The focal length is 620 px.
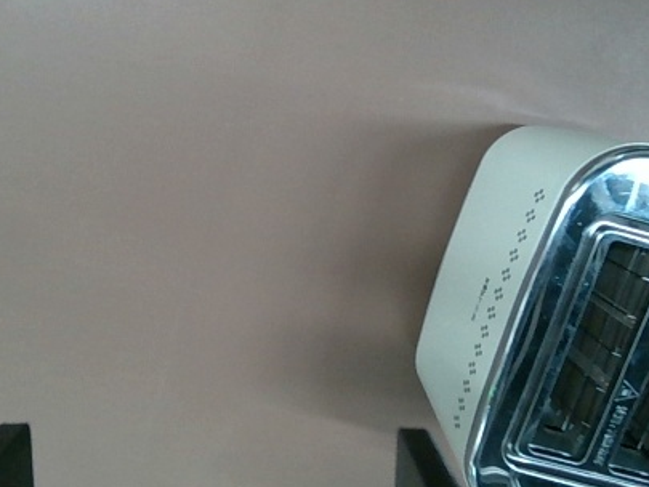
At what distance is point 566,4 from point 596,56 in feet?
0.162

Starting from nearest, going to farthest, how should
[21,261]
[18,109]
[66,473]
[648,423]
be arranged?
[648,423]
[18,109]
[21,261]
[66,473]

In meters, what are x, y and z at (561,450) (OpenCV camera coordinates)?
(0.145, 0.128, 0.404)

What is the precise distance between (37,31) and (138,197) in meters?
0.159

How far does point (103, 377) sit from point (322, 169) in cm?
27.5

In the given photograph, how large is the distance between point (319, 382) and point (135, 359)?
0.168 m

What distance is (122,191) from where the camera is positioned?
51.3 cm

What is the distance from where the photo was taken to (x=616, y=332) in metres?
0.392

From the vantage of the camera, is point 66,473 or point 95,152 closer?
point 95,152

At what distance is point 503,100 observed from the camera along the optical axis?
51.7cm

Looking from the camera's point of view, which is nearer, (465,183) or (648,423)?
(648,423)

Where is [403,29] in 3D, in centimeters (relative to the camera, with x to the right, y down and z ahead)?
(6.2, -17.1, 49.7)

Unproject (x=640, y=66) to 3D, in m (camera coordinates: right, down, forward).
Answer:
(0.252, -0.143, 0.518)

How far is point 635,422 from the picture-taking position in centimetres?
43.5

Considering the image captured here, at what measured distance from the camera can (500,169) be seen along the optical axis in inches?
18.36

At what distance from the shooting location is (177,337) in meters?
0.549

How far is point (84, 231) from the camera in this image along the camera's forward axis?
0.519 m

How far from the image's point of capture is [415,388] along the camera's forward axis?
22.71 inches

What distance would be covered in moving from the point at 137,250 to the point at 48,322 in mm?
107

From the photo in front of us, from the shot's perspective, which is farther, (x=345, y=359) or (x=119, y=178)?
(x=345, y=359)

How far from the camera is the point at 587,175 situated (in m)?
0.356

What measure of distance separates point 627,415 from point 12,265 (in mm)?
481

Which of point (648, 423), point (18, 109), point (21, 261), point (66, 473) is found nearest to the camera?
point (648, 423)
